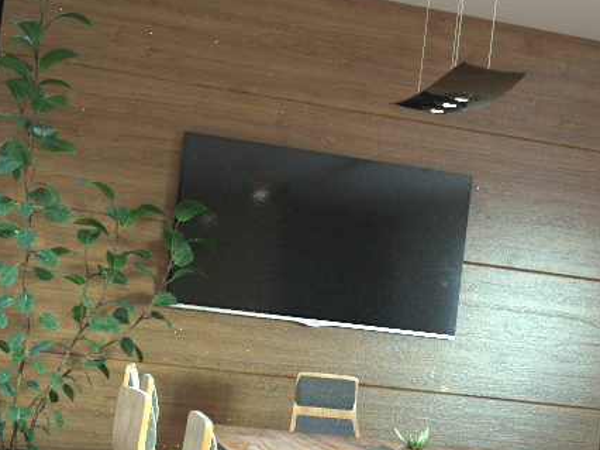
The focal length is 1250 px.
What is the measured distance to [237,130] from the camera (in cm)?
850

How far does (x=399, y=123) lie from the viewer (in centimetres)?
873

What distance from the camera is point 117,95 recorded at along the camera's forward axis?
8.36 meters

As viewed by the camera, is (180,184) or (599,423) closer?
(180,184)

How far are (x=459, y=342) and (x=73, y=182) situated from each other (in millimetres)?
2845

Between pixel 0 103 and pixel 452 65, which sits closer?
pixel 0 103

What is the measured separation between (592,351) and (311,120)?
2.63 m

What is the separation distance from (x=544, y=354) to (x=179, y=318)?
2.62 m

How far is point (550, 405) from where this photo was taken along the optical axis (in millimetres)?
8842

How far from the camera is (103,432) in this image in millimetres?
8206

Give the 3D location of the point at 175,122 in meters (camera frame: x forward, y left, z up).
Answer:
(8.42, 0.82, 0.68)

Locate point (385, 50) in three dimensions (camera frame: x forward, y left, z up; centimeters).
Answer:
(874, -60, 121)

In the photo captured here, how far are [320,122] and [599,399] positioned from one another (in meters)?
2.85

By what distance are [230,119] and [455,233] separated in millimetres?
1742

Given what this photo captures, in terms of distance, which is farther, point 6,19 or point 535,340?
point 535,340

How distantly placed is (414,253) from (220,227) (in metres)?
1.36

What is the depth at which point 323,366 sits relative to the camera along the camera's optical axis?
8.52 meters

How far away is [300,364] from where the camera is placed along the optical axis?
8.49 metres

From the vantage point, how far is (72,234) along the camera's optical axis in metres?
8.25

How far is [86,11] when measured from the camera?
329 inches

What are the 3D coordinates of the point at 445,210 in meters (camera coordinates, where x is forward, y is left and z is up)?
(8.69, -1.02, 0.10)
